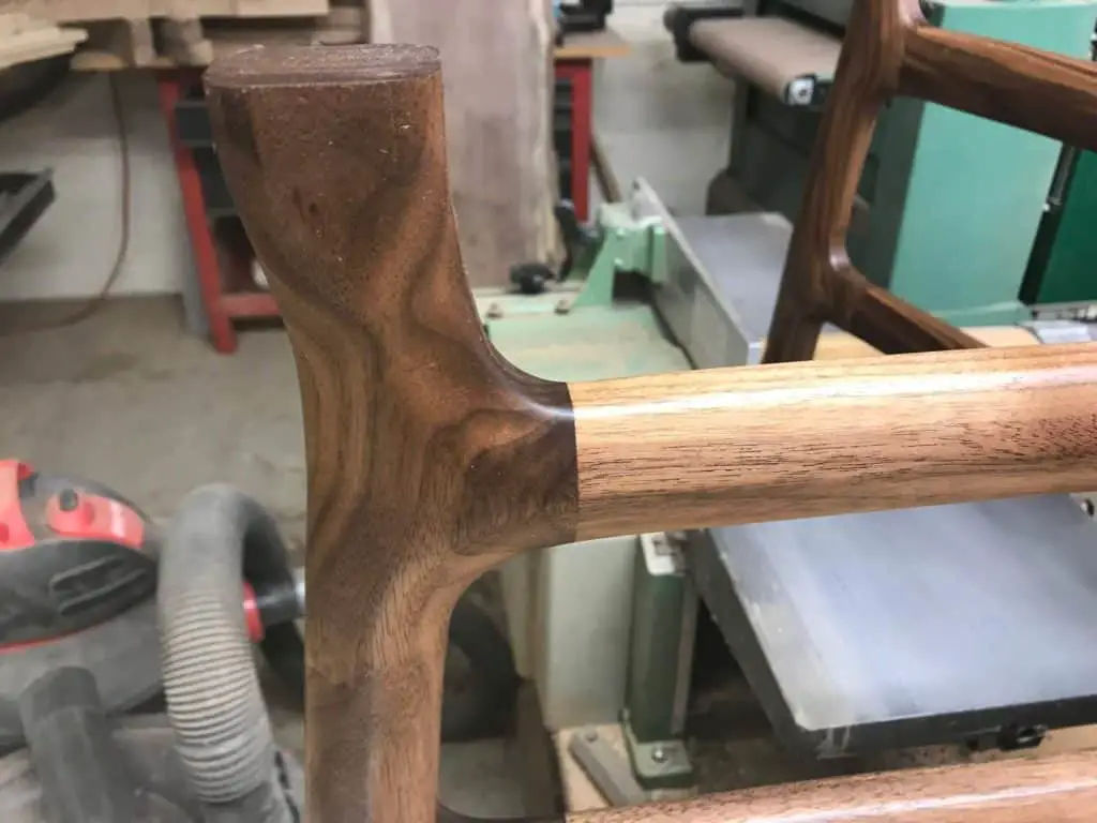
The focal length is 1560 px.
the workbench depth (from camera): 4.9 metres
pixel (259,394) distance to camera: 4.7 metres
3D distance between the workbench @ (235,253) and pixel (908,207): 2.3 metres
closer one (pixel (13,477), pixel (949,209)): pixel (13,477)
